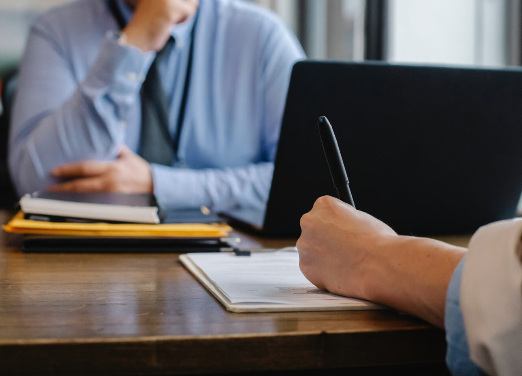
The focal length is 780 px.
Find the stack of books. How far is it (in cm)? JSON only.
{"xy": [111, 226], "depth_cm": 96.1}
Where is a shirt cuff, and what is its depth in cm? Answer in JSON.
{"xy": [119, 69], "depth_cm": 138.5}
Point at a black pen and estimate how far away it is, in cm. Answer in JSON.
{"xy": [334, 160], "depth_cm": 80.7}
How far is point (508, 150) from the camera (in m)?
0.998
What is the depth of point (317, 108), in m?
0.937
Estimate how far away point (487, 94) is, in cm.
96.6
